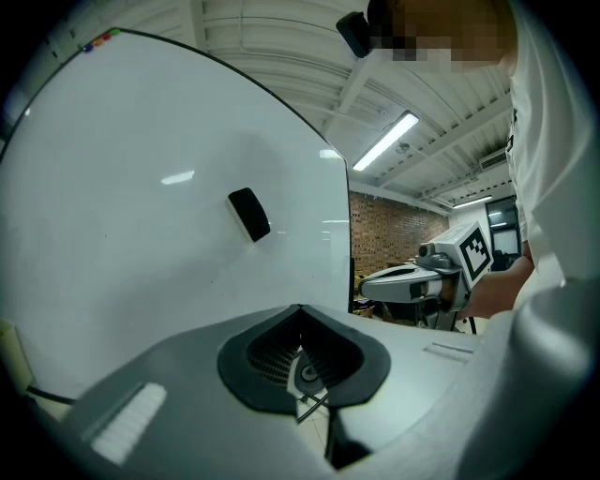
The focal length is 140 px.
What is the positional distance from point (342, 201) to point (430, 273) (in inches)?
23.95

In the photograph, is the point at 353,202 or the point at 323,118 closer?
the point at 323,118

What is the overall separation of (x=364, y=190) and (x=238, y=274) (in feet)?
10.421

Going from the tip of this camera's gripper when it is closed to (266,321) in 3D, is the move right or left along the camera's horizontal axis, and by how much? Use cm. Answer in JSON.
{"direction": "left", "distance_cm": 2.9}

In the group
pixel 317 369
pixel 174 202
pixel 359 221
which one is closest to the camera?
pixel 317 369

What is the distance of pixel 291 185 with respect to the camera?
0.432 meters

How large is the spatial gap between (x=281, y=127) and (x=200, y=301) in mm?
562

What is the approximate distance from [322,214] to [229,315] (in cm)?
46.0

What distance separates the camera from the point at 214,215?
0.862ft

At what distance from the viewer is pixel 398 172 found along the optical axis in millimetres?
2347

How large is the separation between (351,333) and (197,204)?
0.310m

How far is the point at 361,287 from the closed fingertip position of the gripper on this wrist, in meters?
0.100

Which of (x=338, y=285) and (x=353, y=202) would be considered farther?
(x=353, y=202)

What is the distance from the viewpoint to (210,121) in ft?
0.812

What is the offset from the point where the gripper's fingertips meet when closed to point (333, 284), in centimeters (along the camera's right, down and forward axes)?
(13.1, 14.0, 46.4)

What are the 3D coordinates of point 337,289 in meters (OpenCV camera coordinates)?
(0.168, 0.226, 0.603)

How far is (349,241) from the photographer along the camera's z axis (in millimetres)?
716

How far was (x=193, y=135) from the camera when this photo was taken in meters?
0.224

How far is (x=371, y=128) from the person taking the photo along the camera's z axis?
1.461 m

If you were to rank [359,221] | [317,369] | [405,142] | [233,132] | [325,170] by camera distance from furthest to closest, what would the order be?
[359,221]
[405,142]
[325,170]
[233,132]
[317,369]

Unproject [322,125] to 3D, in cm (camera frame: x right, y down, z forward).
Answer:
(31.6, -160.1, 166.2)

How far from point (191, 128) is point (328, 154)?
1.955 ft

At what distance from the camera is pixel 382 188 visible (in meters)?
2.983

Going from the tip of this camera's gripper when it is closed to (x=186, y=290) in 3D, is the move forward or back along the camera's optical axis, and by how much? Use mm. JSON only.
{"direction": "forward", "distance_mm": 101}

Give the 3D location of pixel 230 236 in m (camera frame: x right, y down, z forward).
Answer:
(-0.151, -0.005, 0.286)

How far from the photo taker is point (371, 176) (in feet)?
9.360

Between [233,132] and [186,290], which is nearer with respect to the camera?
[186,290]
